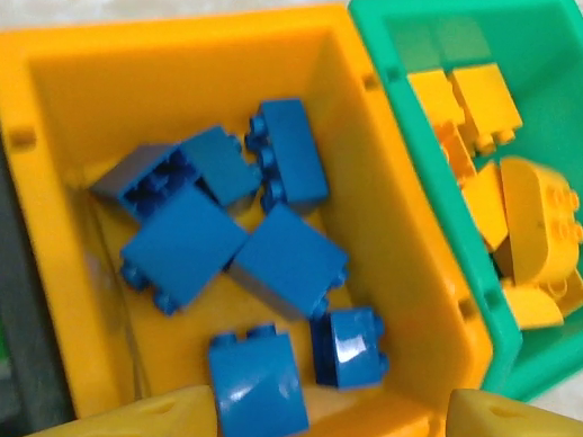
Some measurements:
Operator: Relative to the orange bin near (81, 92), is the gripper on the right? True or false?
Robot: True.
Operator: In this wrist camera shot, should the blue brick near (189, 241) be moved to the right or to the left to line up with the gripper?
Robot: right
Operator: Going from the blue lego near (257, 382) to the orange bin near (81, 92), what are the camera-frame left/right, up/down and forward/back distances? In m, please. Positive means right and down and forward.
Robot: [-0.055, -0.101, -0.020]
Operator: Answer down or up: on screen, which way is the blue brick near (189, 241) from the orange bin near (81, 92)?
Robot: down
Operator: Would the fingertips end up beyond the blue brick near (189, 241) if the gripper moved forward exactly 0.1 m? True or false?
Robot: True.
